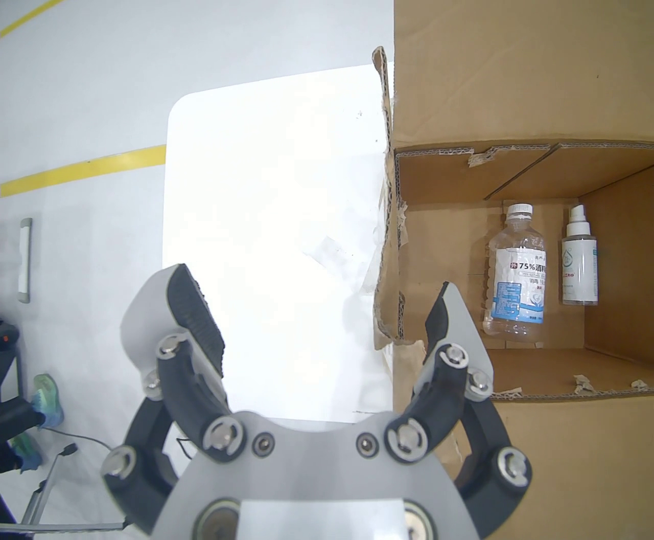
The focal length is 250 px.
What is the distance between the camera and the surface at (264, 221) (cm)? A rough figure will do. 42 cm from the camera.
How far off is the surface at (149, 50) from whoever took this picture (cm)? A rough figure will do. It's about 120 cm away.
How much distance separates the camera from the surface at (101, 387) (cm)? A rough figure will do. 112 cm, roughly.
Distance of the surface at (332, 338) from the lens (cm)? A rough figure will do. 39 cm or so.
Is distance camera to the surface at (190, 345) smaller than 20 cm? Yes.
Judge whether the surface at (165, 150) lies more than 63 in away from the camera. No.
